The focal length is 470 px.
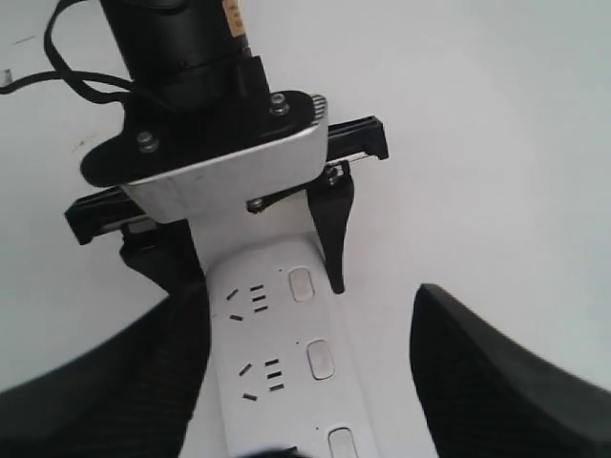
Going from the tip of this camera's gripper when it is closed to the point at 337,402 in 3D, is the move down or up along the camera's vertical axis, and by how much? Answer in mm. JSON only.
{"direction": "down", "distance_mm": 64}

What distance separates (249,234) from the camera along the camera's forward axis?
0.319 m

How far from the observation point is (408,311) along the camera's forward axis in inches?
11.11

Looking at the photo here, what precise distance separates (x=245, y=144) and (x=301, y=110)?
2.4 cm

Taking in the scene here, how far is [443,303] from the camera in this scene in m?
0.104

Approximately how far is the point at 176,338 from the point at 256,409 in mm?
167

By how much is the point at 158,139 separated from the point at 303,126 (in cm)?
5.0

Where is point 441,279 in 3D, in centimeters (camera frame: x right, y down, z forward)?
(8.4, 4.3, 28.9)

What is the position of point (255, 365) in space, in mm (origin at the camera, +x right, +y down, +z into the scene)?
(-26, 84, 252)

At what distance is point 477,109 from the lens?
34.1 cm

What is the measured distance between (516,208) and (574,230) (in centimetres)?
3.5

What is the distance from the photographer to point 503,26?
1.216 ft

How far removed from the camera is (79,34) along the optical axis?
43.1cm

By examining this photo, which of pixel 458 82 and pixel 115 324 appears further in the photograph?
pixel 458 82

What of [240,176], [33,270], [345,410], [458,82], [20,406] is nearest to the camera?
[20,406]

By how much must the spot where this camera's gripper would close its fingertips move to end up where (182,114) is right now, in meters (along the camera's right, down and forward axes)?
(-0.049, -0.071, 0.066)

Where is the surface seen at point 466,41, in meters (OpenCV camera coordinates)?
(0.126, -0.131, 0.370)

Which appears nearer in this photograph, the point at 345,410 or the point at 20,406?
the point at 20,406

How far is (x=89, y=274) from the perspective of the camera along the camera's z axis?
0.321m

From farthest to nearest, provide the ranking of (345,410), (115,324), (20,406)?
(115,324), (345,410), (20,406)

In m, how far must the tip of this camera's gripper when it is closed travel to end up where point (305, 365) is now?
0.138

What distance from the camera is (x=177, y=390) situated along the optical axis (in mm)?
97

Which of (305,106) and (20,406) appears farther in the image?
(305,106)

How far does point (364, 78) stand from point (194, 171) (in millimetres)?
246

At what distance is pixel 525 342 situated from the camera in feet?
0.874

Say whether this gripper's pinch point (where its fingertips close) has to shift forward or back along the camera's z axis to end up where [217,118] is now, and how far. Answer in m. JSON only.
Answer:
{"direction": "forward", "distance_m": 0.051}

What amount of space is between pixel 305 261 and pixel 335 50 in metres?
0.196
